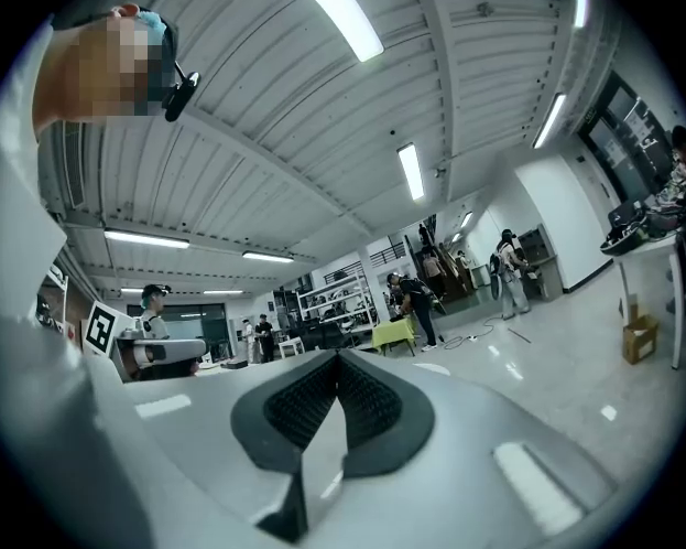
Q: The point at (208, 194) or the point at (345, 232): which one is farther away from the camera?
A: the point at (345, 232)
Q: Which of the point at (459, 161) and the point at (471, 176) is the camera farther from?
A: the point at (471, 176)
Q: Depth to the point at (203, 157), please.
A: about 1.2 meters
